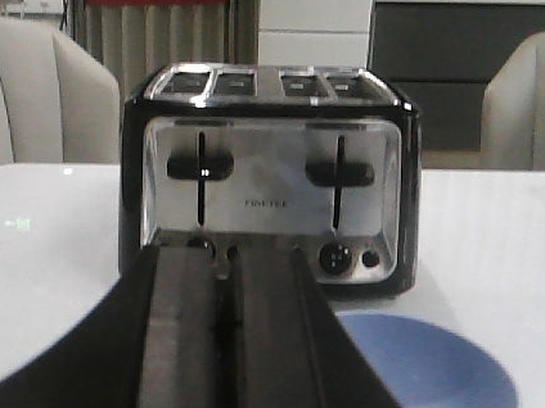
<question>Depth estimate for the point at (527, 217), please. [meters]</question>
<answer>Somewhere near 0.786 meters.</answer>
<question>I'd like the distance from the camera to the point at (174, 279). [meters]</question>
<answer>Maybe 0.103 meters.</answer>
<question>From the camera's point of view, is the point at (25, 399) or the point at (472, 277) farther away?</question>
<answer>the point at (472, 277)</answer>
<question>Q: distance between the point at (27, 304) and the point at (25, 399)? [meters]</question>
<answer>Around 0.507 meters, point to point.</answer>
<question>Tell me the distance between the point at (174, 279) and the point at (359, 123). [meters]</question>
<answer>Approximately 0.424 meters.</answer>
